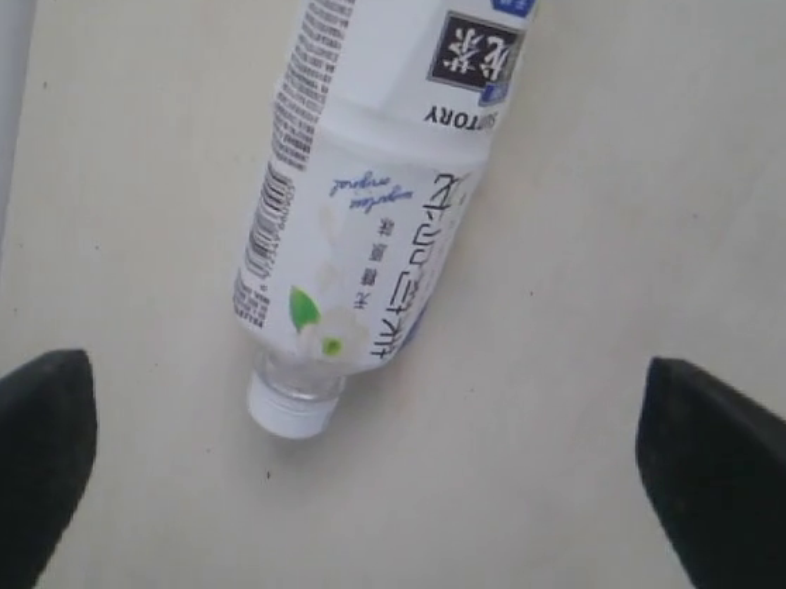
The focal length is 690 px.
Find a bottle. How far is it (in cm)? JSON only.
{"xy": [372, 179], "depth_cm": 17.4}
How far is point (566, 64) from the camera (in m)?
0.204
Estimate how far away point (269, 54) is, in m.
0.250
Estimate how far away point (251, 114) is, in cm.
25.8
